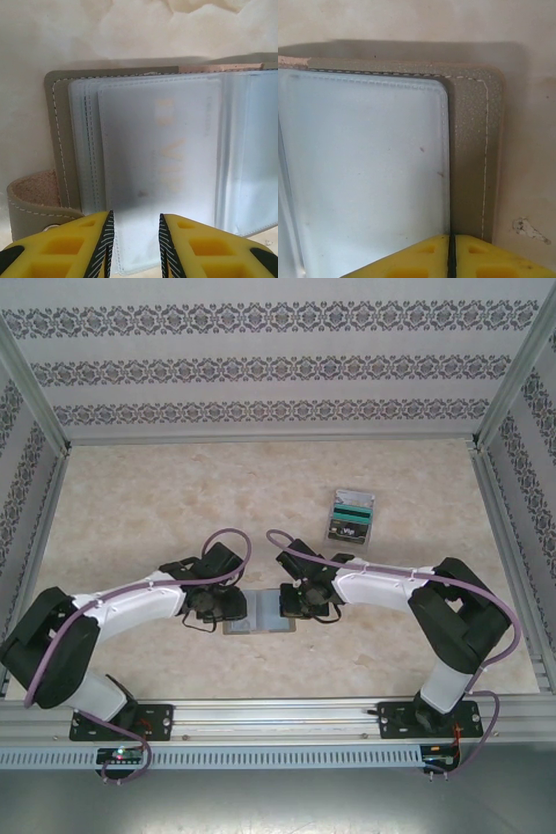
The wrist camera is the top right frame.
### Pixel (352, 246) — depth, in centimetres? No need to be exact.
About 11 cm.

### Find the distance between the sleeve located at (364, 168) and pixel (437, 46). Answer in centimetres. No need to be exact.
They're about 4 cm apart.

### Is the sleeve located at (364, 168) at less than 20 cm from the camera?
yes

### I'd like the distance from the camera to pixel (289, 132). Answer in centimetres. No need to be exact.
Depth: 10 cm.

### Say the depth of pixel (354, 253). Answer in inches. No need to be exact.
About 4 in.

